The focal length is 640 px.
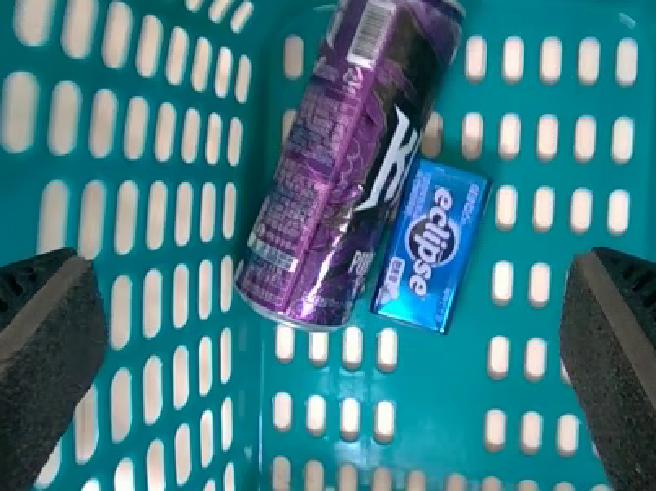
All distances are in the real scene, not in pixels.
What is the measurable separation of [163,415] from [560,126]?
8.63 inches

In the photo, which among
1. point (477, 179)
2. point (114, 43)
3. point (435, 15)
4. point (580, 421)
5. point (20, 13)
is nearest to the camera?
point (20, 13)

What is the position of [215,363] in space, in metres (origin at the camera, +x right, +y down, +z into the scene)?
(-0.050, 0.053, 0.296)

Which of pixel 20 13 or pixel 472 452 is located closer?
pixel 20 13

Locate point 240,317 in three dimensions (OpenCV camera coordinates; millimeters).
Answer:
(-42, 35, 313)

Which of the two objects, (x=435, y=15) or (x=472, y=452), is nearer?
(x=435, y=15)

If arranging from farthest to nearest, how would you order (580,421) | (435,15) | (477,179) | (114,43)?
(580,421) > (477,179) > (435,15) > (114,43)

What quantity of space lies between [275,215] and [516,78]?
13.4cm

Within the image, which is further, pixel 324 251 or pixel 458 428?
pixel 458 428

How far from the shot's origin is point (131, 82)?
0.731ft

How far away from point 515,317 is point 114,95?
0.679 feet

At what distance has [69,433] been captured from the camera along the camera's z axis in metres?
0.211

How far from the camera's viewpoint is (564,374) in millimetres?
308

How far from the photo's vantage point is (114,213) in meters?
0.222

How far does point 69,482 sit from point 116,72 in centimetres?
13.4

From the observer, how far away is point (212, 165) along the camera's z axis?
0.281m

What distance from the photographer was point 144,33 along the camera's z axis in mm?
225

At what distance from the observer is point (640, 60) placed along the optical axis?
0.284 meters

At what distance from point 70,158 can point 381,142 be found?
0.120m

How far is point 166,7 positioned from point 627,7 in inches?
7.96

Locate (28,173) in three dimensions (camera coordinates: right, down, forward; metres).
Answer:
(-0.084, -0.021, 0.183)

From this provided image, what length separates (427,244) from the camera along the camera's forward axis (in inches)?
11.44

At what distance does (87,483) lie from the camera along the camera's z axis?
221 mm
